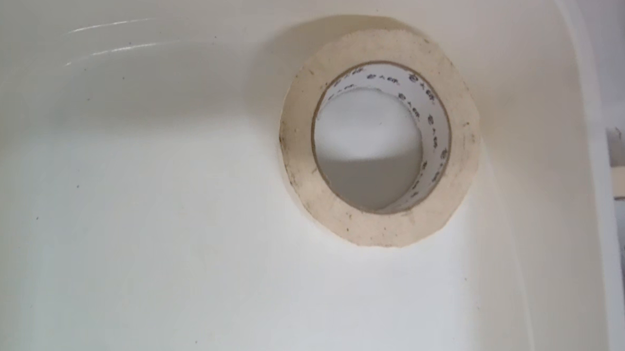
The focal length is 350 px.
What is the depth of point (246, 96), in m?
0.23
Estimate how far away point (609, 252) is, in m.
0.16
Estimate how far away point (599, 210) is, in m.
0.16
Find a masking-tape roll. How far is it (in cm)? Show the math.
Pixel: (390, 62)
Opposite edges: (379, 30), (379, 245)
Span in the image = 245 − 30 = 215 px
True span ≈ 11.4 cm
Distance from the camera = focal length × true span / span in the image = 350 × 11.4 / 215 = 18.6 cm
